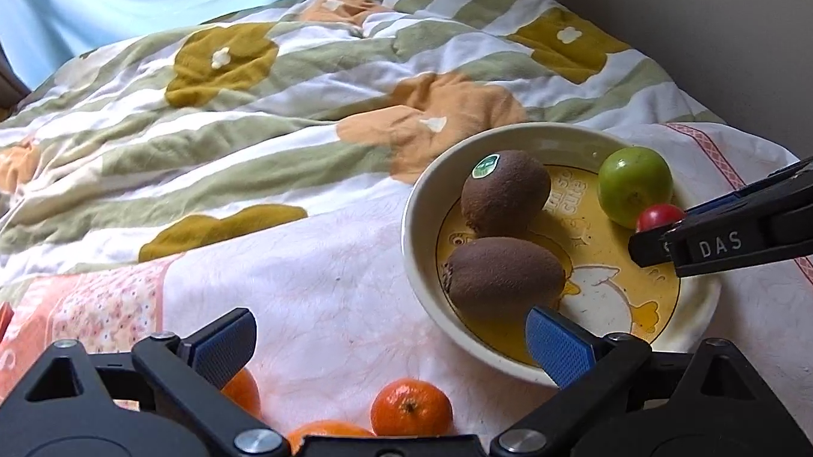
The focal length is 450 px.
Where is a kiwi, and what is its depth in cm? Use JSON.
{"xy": [506, 192], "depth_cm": 26.2}
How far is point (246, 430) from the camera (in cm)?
6.4
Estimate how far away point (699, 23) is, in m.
0.73
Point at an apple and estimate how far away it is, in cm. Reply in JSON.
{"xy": [635, 185], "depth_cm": 24.9}
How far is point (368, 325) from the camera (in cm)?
26.0
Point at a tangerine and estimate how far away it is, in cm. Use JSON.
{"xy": [411, 408], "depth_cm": 19.3}
